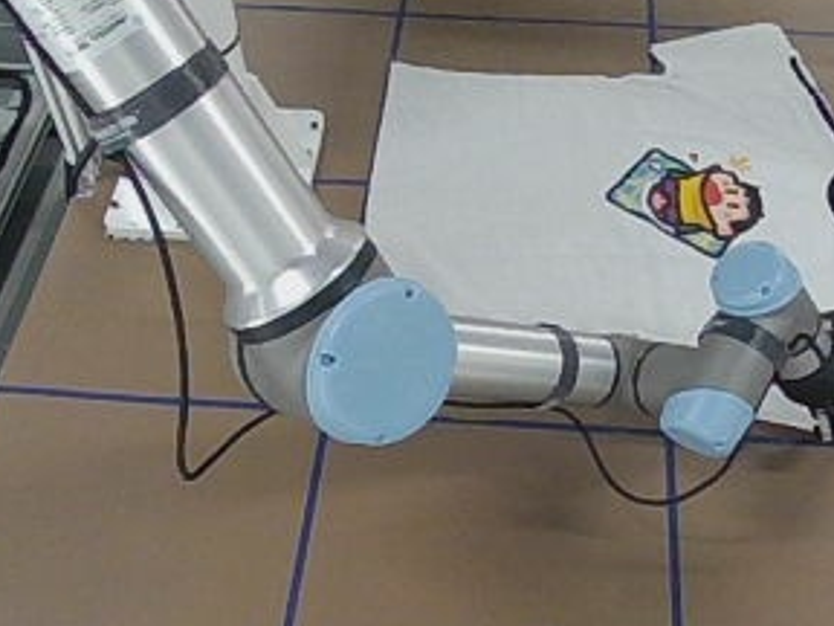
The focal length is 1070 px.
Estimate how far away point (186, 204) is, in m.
0.68
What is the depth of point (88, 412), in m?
1.25
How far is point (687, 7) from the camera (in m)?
1.73
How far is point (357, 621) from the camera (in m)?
1.10
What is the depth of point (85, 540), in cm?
115.5
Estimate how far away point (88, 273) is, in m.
1.38
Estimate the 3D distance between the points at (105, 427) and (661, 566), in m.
0.65
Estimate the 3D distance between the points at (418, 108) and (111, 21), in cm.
100.3
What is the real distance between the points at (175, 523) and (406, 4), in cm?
100.2
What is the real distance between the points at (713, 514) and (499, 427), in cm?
26.1
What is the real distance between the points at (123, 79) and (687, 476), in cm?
77.2
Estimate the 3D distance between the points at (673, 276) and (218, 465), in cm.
61.8
